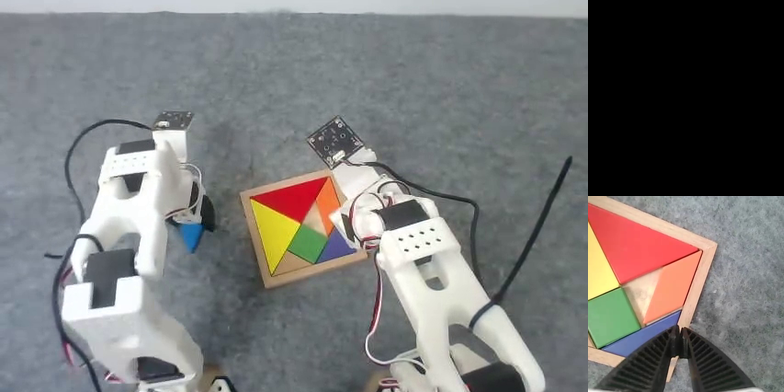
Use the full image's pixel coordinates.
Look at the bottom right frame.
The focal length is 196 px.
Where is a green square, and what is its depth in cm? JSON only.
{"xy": [607, 316], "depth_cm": 15.0}
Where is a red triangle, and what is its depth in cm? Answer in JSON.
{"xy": [634, 244], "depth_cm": 15.3}
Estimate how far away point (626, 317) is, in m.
0.15
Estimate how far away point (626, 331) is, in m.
0.15
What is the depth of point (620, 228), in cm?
15.1
